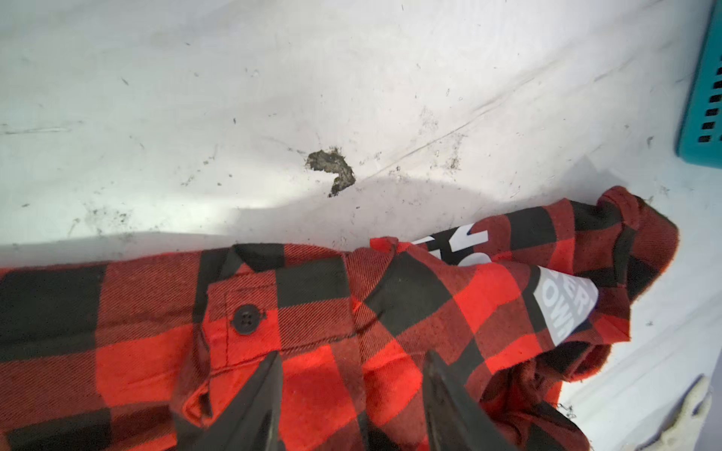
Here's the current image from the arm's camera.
Operator: Which is nearer to us in this shot, the spot at (293, 248) or the spot at (646, 34)?
Robot: spot at (293, 248)
Operator: Which is nearer to us in this shot, the spot at (328, 44) or the spot at (237, 385)?
Robot: spot at (237, 385)
Operator: is the spot at (193, 224) further away than 30 cm from cam
(yes/no)
Robot: No
Operator: Could you work out the distance between the spot at (646, 34) and the spot at (202, 23)? Report lengths in cm. No need to be exact. Number only.
Robot: 34
